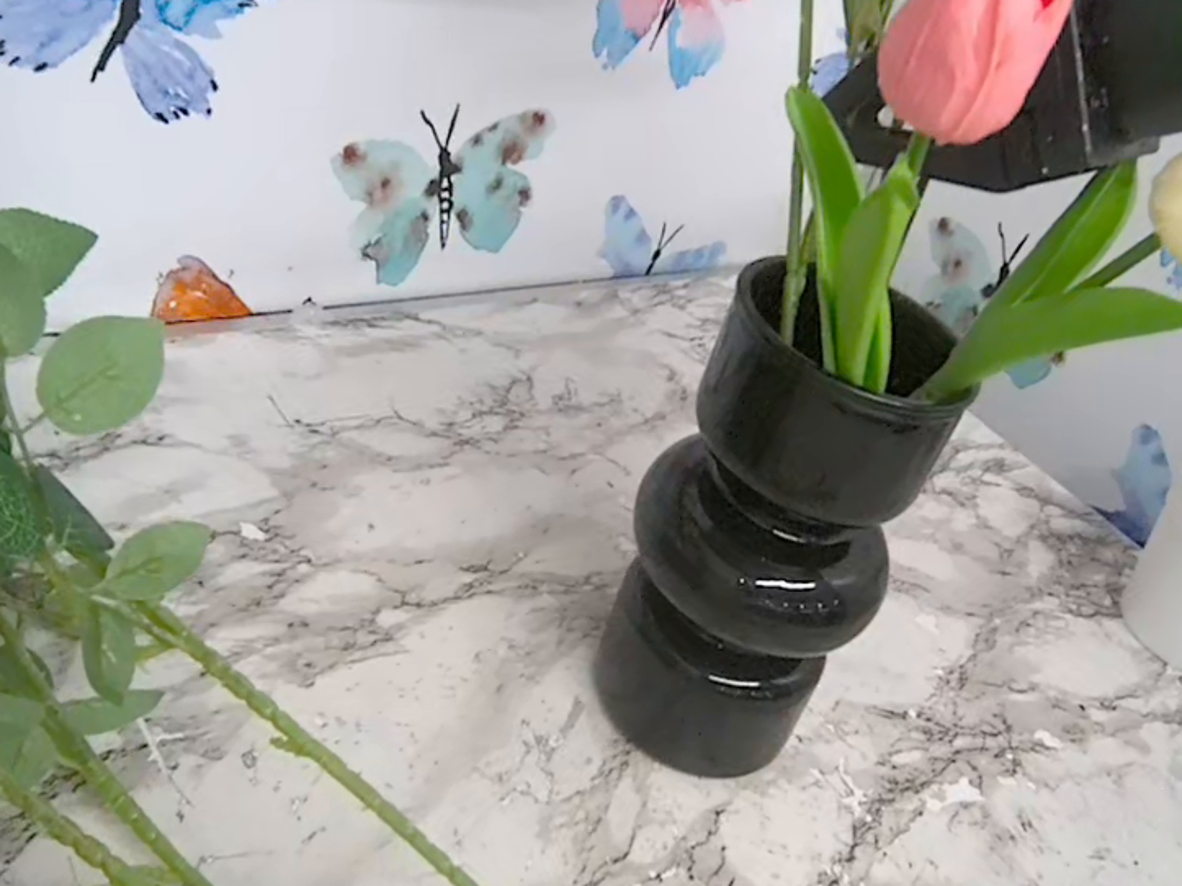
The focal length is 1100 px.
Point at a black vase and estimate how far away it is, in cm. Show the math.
Position in the image: (772, 492)
Edges: (649, 472), (886, 574)
Size in the image = √((886 − 649)² + (574 − 472)²) = 258 px
Actual size ≈ 9.7 cm
Distance = focal length × actual size / size in the image = 1100 × 9.7 / 258 = 41.4 cm
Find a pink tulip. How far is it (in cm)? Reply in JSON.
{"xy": [978, 23], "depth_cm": 23.4}
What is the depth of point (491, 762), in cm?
42.8
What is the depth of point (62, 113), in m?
0.516
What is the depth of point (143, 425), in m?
0.514
